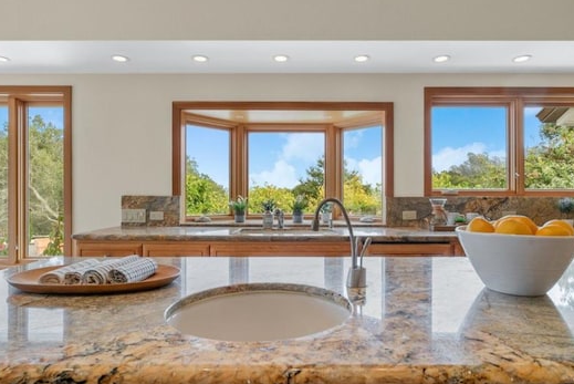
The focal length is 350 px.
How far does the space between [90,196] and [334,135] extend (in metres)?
2.27

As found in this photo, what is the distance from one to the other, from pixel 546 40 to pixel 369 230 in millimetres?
1691

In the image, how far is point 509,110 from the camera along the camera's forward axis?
320 cm

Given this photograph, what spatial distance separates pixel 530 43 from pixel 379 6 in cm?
103

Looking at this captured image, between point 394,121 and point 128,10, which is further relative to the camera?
point 394,121

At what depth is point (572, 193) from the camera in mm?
3176

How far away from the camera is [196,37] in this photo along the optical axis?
7.61ft

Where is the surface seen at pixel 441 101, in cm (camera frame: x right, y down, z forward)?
(135, -79, 318)

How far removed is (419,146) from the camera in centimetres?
308

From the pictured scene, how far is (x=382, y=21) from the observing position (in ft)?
7.76

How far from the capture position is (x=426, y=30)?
238 centimetres

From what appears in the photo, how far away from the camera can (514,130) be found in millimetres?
3175

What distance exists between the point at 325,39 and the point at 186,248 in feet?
5.55

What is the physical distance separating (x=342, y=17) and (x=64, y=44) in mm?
1865

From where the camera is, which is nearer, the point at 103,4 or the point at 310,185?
the point at 103,4

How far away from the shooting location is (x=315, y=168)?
3354 mm

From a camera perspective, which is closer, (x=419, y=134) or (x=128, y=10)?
(x=128, y=10)

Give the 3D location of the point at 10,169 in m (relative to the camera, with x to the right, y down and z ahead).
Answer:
(-2.41, -0.19, 2.94)

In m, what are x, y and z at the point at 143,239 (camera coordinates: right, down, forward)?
(-1.01, 0.34, 2.40)

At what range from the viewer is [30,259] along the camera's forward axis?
2976 mm

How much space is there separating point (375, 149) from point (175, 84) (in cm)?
188
